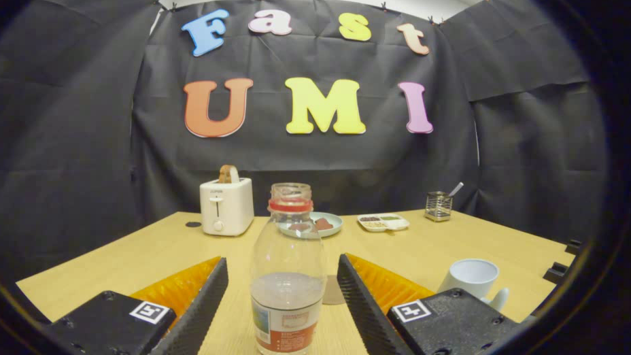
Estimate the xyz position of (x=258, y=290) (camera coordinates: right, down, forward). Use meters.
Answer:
(-0.038, 0.095, 0.138)

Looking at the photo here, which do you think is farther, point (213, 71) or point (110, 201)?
point (213, 71)

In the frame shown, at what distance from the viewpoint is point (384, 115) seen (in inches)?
37.96

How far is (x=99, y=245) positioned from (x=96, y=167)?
37.5cm

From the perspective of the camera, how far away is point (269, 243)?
0.490 feet

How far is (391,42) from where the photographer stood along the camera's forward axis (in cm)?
99.3

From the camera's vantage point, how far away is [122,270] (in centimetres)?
26.2

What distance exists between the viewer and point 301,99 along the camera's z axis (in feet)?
2.996

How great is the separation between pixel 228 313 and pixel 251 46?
1.172 metres

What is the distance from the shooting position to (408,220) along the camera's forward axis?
28.40 inches

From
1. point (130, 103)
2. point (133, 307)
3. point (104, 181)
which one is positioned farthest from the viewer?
point (130, 103)

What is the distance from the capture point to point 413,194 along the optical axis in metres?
0.988

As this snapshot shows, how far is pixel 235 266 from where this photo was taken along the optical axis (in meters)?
0.369

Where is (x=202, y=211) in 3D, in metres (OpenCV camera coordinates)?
(-0.306, 0.109, 0.551)

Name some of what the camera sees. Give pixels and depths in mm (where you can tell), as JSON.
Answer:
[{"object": "mesh holder", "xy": [438, 205]}, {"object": "coaster", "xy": [332, 290], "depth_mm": 308}, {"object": "toaster", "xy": [226, 205], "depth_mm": 552}, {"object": "cup", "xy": [472, 279]}, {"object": "bottle", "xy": [287, 273], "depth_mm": 138}, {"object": "table", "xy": [126, 266], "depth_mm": 278}]

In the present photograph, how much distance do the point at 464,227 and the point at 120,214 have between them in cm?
133.1

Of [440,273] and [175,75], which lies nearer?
[440,273]

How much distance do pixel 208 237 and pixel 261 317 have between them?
1.495ft
